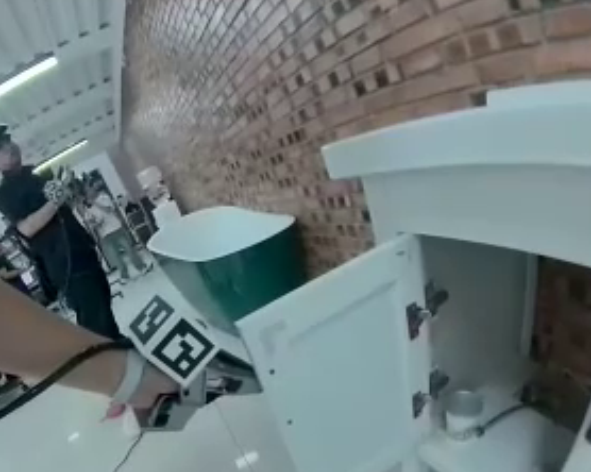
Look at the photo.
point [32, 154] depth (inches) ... 179.9
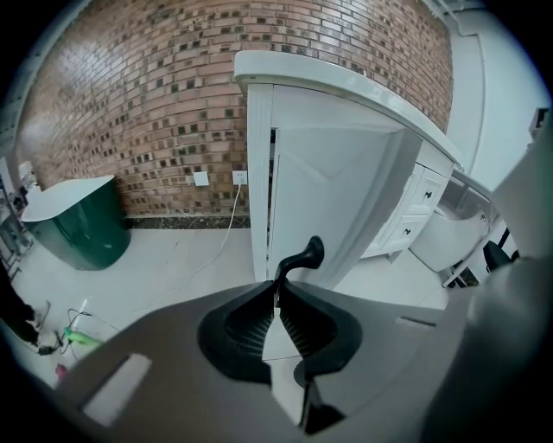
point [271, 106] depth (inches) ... 8.4
